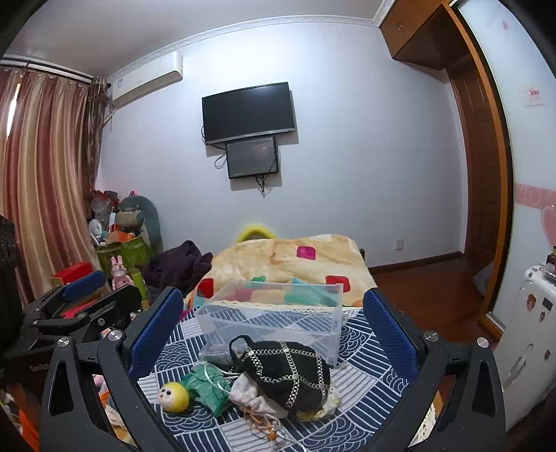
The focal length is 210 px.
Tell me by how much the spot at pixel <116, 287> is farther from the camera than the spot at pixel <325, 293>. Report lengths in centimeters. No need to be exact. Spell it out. Fifty-six centimetres
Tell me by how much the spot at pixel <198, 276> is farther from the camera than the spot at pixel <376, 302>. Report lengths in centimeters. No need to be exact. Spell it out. Seventy-nine centimetres
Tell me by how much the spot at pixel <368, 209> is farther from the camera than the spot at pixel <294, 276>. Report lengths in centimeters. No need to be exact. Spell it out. Ninety centimetres
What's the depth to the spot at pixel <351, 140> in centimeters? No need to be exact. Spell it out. One hundred fifty-three centimetres
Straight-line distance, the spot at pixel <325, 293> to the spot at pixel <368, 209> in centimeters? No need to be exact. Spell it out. One hundred forty-four centimetres
